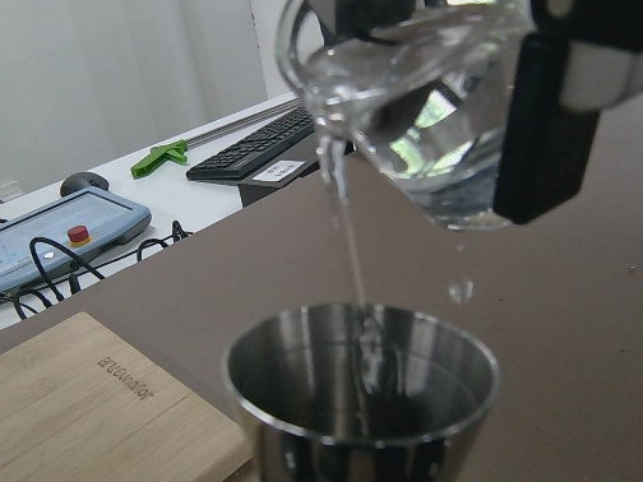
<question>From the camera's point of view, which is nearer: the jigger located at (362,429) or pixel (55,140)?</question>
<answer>the jigger located at (362,429)</answer>
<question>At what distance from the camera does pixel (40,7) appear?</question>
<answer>around 2.27 m</answer>
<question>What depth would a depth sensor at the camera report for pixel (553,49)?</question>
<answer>around 0.10 m</answer>
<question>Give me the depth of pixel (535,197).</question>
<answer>around 0.12 m</answer>
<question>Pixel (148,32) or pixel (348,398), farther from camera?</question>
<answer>pixel (148,32)</answer>
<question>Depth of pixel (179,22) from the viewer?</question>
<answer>around 2.36 m</answer>
